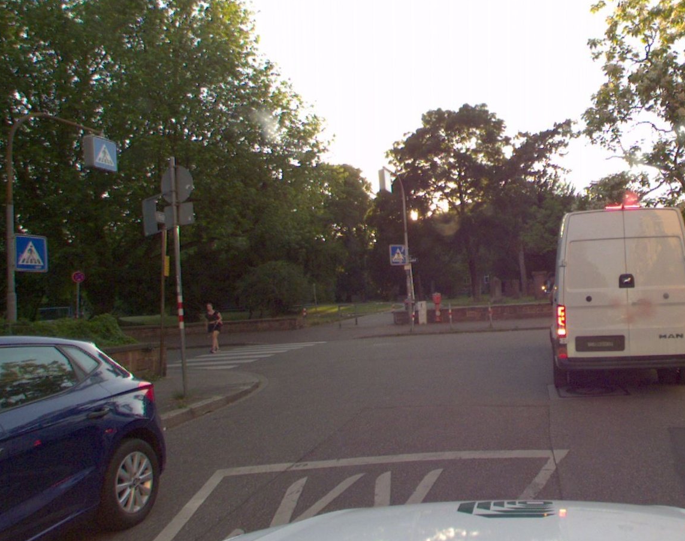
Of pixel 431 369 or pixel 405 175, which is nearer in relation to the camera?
pixel 431 369

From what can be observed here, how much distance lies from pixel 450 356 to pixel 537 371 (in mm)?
3403

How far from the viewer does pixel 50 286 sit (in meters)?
33.3

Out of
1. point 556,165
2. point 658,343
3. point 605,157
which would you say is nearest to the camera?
point 658,343

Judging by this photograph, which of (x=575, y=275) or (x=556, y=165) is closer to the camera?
(x=575, y=275)

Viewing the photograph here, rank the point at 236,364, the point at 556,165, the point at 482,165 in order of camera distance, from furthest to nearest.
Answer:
the point at 556,165 → the point at 482,165 → the point at 236,364

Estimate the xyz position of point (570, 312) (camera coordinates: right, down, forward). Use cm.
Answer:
(304, 55, 732)

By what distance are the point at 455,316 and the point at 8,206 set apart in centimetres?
1522

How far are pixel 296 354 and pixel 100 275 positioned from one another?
21.0 m

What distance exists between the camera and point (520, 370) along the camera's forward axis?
32.8 feet

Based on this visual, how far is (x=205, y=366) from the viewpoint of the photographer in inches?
674

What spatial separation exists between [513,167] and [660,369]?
38.6 m

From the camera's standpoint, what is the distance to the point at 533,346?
13690mm

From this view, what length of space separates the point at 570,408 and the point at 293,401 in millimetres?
4315

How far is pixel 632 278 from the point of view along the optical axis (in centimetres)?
697

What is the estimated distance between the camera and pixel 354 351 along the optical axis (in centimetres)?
1667

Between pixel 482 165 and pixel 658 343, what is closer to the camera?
pixel 658 343

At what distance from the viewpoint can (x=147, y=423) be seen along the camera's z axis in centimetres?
483

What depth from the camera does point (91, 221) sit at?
29.9 metres

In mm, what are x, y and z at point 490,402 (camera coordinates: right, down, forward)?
(1971, 1742, 7521)

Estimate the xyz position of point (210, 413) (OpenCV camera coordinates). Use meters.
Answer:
(-1.77, 2.03, 9.10)

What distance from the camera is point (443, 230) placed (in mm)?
41451

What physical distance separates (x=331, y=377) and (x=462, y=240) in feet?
97.4
